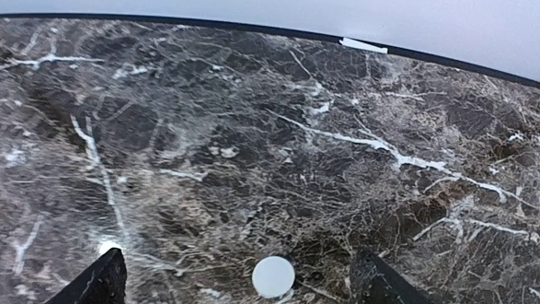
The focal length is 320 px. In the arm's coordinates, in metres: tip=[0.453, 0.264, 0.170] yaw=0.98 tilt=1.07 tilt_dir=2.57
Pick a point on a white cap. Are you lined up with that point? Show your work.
White cap: pixel (273, 276)
Where the gripper would land if it went straight down: (247, 289)
Error right in the picture ≈ 0.021 m
Error up in the picture ≈ 0.009 m
Picture right, in the arm's axes = (cos(yaw), sin(yaw)) = (cos(0.98), sin(0.98)) = (0.557, 0.830)
Picture up, in the arm's axes = (-sin(yaw), cos(yaw)) = (-0.830, 0.557)
Move = error right × picture right + error up × picture up = 0.021 × (0.557, 0.830) + 0.009 × (-0.830, 0.557) = (0.004, 0.022) m
Goal = tip + move = (0.453, 0.264) + (0.004, 0.022) = (0.457, 0.286) m
Distance to move = √(0.004² + 0.022²) = 0.022 m
Lined up (within 0.02 m)? 0.022 ≥ 0.02, so no
